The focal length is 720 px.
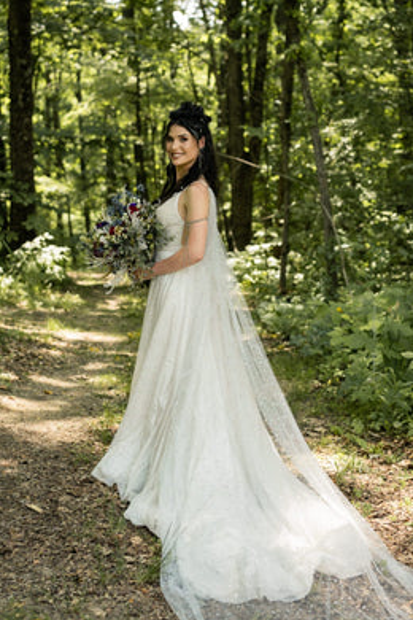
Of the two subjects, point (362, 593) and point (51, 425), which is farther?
point (51, 425)

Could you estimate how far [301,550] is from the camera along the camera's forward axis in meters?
3.83

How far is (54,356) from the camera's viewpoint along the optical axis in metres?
8.72

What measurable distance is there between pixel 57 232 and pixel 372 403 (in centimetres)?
939

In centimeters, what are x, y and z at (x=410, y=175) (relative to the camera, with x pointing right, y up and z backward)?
(353, 232, -1241)

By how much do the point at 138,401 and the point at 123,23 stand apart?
41.3 feet

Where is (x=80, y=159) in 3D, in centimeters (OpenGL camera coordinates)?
(-401, 477, -2289)

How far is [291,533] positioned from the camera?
3968 mm

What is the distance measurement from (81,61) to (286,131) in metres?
11.1

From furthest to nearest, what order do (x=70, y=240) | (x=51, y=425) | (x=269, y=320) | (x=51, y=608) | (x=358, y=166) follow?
(x=70, y=240) > (x=358, y=166) > (x=269, y=320) > (x=51, y=425) > (x=51, y=608)

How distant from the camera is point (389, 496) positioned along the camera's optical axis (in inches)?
196

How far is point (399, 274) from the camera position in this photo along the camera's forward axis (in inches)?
417

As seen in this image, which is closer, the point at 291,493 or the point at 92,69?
the point at 291,493

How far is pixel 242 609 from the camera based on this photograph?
3.52m

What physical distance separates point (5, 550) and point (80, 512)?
649 millimetres

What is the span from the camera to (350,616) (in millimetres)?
3483

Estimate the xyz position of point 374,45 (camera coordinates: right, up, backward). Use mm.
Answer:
(3062, 4835, -13019)

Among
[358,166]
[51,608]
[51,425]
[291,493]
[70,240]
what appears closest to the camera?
[51,608]

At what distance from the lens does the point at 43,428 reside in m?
6.24

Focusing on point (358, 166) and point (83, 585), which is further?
point (358, 166)

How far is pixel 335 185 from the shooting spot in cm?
1146

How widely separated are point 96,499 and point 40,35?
12227mm

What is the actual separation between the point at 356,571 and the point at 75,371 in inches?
200
